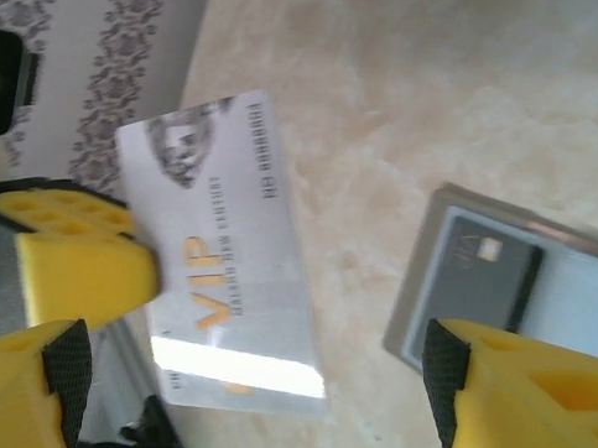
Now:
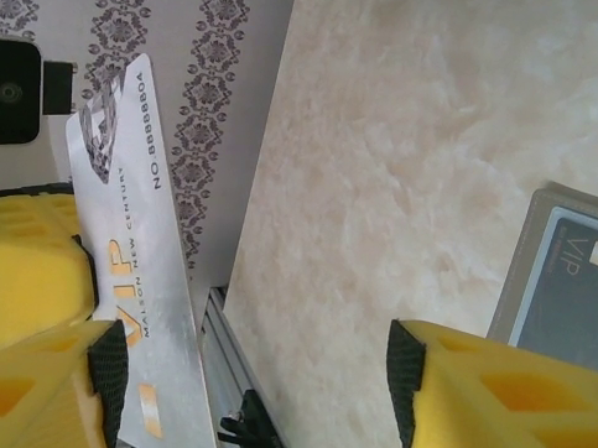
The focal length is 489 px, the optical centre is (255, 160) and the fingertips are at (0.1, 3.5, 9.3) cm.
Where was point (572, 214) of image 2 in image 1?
[466, 213]
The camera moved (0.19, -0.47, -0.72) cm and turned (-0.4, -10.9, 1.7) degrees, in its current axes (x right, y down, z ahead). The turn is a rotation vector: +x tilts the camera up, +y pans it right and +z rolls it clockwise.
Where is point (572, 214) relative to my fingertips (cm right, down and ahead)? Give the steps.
Match in image 1: (466, 213)
Lens distortion: small, but there's too little parallax to triangulate reliably
Depth ≈ 24.9 cm
Right of the camera ≈ 16.4 cm
Down from the camera ≈ 2.8 cm
From the fingertips = (right, down, depth) − fingertips = (16.4, 2.8, 24.9) − (0.1, 3.5, 9.3) = (16.3, -0.7, 15.6) cm
Between the fingers? no
